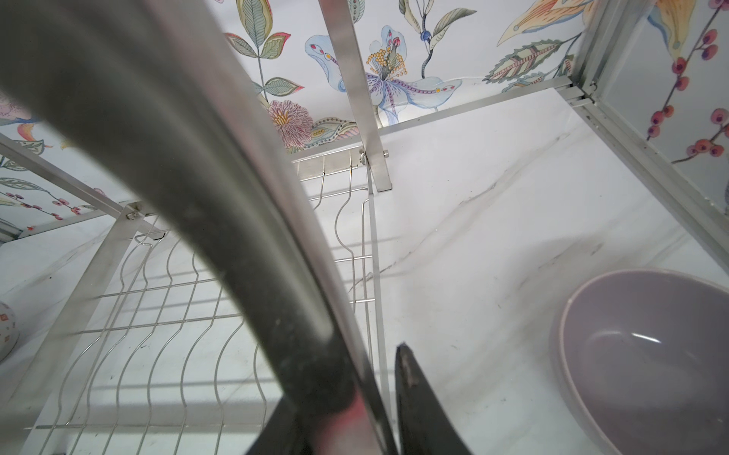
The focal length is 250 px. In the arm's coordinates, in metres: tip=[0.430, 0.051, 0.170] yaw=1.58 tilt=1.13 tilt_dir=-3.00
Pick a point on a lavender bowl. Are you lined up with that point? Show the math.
Lavender bowl: at (647, 354)
Spot straight below the gripper: (352, 360)
Offset right in the picture ≈ 0.172 m
Offset up in the picture ≈ 0.015 m
Picture right, in the arm's axes = (cos(yaw), sin(yaw)) = (cos(1.58), sin(1.58)) = (-0.009, 1.000)
Picture up, in the arm's axes = (-sin(yaw), cos(yaw)) = (-1.000, -0.009)
Move = offset right × picture right + offset up × picture up = 0.172 × (-0.009, 1.000) + 0.015 × (-1.000, -0.009) = (-0.017, 0.172) m
Target = tip + move = (0.430, 0.051) + (-0.017, 0.172) = (0.413, 0.223) m
Length of the move = √((-0.017)² + 0.172²) = 0.173 m
Lined up (within 0.02 m)? 0.173 ≥ 0.02, so no
